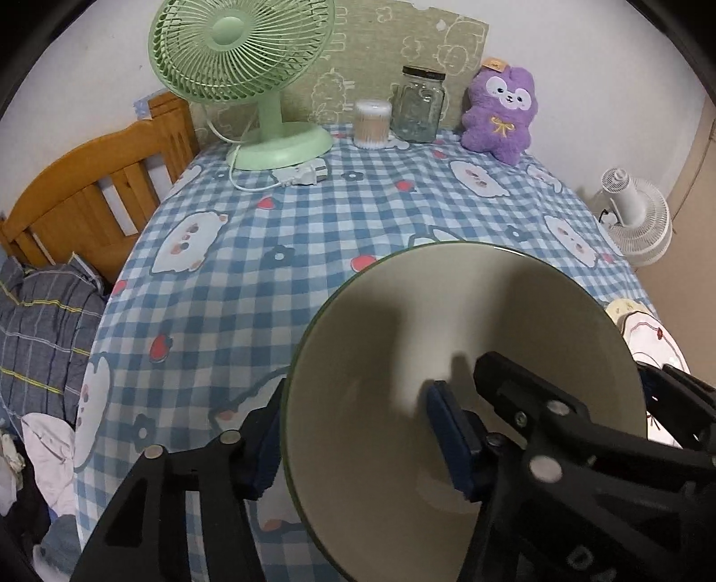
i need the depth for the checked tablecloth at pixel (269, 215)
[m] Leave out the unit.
0.267
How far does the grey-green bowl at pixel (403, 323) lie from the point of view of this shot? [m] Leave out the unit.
0.113
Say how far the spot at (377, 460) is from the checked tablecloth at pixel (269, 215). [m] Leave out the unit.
0.255
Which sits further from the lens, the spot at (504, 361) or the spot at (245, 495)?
spot at (504, 361)
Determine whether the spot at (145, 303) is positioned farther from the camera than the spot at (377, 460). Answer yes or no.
Yes.
